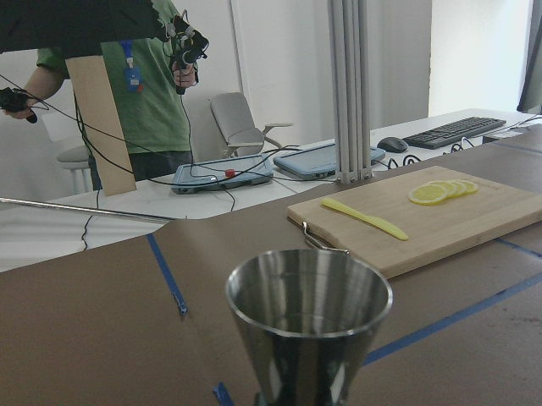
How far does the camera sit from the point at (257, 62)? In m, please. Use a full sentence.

The point at (257, 62) is at a depth of 2.639 m.

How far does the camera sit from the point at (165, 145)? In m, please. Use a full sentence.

The point at (165, 145) is at a depth of 1.496 m.

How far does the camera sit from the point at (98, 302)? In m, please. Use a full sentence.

The point at (98, 302) is at a depth of 0.471 m.

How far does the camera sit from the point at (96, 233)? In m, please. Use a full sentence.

The point at (96, 233) is at a depth of 0.927 m.

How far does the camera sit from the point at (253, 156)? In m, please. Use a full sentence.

The point at (253, 156) is at a depth of 1.281 m.

